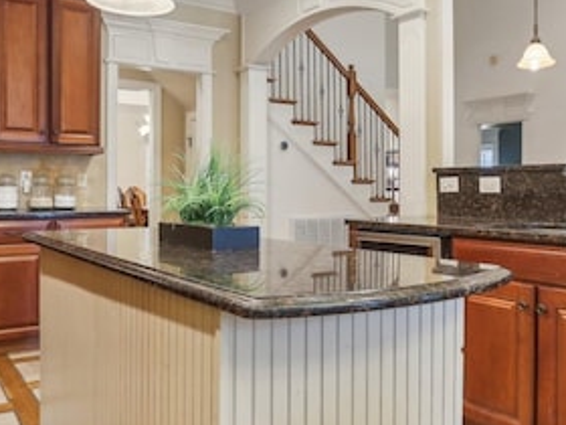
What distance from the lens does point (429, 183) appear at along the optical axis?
357 cm

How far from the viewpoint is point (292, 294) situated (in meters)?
1.02

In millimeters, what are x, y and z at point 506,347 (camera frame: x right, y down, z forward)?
(891, 535, 2437)

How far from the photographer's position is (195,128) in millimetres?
5538

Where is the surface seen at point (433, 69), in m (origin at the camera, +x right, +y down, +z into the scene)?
(0.88, -0.84, 3.54)

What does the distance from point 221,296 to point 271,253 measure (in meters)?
0.60

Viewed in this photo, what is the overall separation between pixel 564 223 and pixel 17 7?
3.65 meters

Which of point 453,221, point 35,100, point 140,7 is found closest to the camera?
point 140,7

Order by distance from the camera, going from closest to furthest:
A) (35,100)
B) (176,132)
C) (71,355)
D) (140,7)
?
(71,355), (140,7), (35,100), (176,132)

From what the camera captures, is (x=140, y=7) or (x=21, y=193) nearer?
(x=140, y=7)

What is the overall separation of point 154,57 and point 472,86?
420cm

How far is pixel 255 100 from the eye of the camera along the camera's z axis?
5421mm

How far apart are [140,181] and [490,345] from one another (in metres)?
7.32

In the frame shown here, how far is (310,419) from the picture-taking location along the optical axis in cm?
118

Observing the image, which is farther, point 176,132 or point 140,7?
point 176,132

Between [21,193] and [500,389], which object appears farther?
[21,193]

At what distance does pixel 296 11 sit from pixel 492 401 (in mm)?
3225

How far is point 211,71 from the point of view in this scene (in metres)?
5.29

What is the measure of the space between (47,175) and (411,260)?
3805mm

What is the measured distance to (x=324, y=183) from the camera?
6.36 m

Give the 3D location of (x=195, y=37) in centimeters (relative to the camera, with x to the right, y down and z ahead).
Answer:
(-76, -151, 519)

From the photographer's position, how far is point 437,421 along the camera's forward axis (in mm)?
1394

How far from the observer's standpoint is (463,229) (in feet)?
8.38
